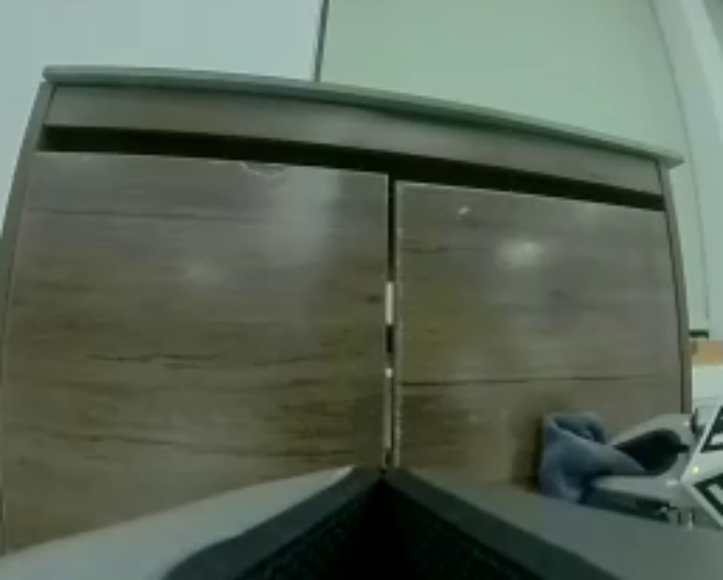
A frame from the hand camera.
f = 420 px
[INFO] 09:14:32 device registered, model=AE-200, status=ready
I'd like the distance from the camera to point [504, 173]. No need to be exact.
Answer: 435 mm
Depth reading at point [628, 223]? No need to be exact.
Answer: 455 mm
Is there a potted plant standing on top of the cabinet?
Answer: No, there is not.
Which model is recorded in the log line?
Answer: The recorded model is AE-200.
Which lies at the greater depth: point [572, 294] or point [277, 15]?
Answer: point [277, 15]
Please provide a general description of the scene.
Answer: A brown cabinet with two front panels stands before a pale wall. At the lower right, a white and black gripper-like device is beside a piece of blue-grey fabric. Dark jaws extend into view from the bottom edge.
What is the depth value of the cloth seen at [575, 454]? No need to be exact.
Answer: 371 mm
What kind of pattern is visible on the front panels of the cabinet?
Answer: A wood-grain pattern
